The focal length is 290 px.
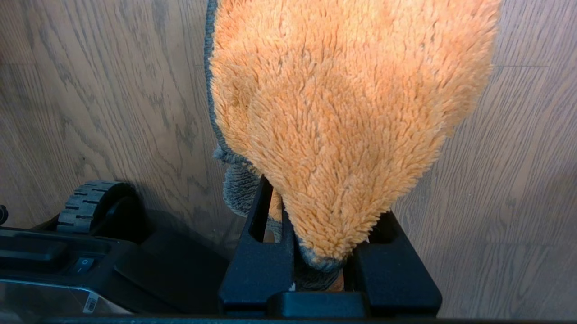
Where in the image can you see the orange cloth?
(342, 113)

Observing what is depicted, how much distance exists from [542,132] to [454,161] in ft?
0.405

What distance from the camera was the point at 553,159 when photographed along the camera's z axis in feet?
1.409

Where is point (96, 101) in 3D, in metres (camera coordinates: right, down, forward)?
(-0.309, -0.101, 0.463)

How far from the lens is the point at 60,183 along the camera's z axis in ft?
1.752

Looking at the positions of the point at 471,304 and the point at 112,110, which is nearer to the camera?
the point at 112,110

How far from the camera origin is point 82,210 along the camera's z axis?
0.426 metres

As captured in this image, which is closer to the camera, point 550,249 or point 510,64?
point 510,64

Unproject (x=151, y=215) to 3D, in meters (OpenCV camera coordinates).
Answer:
(-0.261, 0.098, 0.552)

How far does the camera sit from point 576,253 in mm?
507

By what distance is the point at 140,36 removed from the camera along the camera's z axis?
0.417 m

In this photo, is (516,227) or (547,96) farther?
(516,227)

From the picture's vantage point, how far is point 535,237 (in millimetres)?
495

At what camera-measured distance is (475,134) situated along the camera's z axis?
41.8 cm

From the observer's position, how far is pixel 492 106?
399 mm

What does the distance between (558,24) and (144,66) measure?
0.557m

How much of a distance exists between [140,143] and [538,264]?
29.26 inches

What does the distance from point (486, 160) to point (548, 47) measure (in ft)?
0.533
